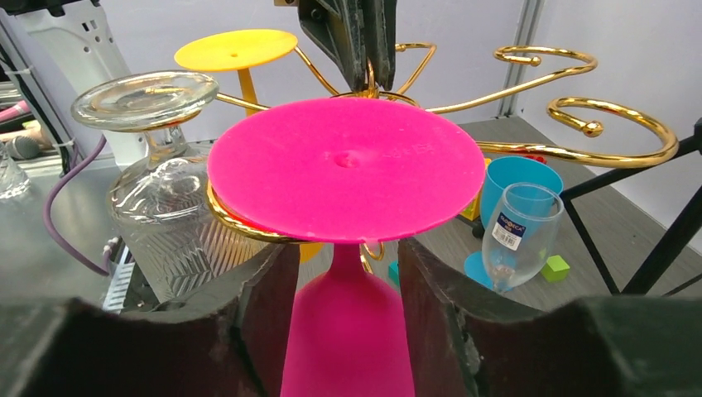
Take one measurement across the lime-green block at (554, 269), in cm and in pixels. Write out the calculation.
Actual size ≈ 3.6 cm
Edge pixels: (545, 278), (564, 260)
Size in the image = √((564 - 545)² + (278 - 260)²) = 26 px
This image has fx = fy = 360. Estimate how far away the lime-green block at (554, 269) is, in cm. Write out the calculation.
Distance = focal length · actual size / size in the image = 360 · 3.6 / 26 = 49.8 cm
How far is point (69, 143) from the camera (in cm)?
73.3
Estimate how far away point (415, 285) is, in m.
0.107
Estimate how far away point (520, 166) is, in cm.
44.1
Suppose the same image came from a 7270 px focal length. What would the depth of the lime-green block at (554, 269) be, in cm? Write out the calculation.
Distance = focal length · actual size / size in the image = 7270 · 3.6 / 26 = 1006.6 cm
